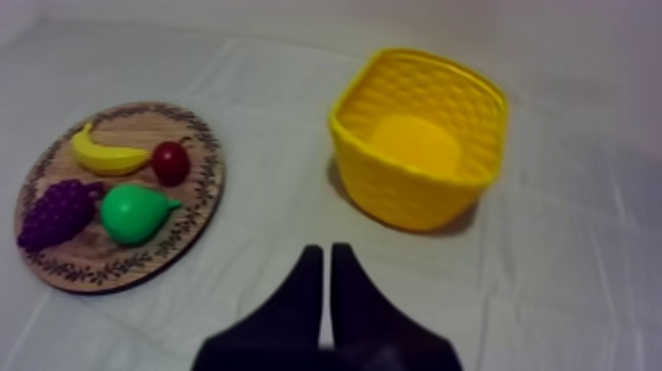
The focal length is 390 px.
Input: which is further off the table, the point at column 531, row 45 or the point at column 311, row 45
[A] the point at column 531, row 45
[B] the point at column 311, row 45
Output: A
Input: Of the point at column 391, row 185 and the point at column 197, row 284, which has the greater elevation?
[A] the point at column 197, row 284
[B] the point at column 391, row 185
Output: B
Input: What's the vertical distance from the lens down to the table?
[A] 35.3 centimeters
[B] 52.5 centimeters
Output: A
